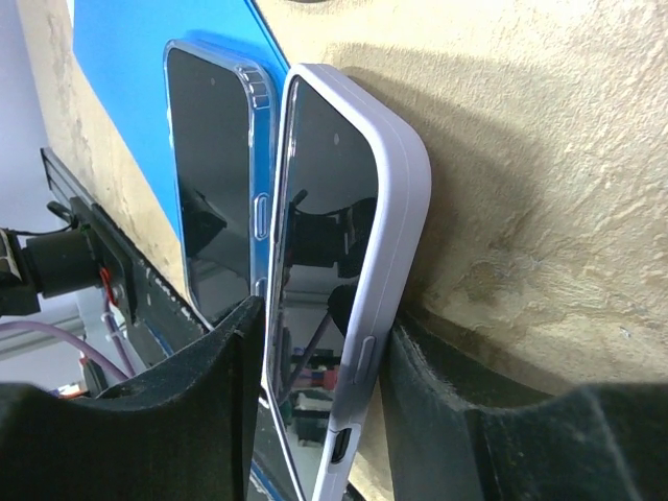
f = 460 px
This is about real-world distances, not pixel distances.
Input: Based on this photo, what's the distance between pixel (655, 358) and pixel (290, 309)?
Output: About 107 mm
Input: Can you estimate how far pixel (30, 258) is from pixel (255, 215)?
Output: About 348 mm
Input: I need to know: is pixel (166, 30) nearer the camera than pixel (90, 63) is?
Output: Yes
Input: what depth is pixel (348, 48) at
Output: About 137 mm
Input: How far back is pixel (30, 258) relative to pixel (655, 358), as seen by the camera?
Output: About 328 mm
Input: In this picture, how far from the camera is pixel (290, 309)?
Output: About 161 mm
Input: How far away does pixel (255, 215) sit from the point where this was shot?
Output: About 182 mm
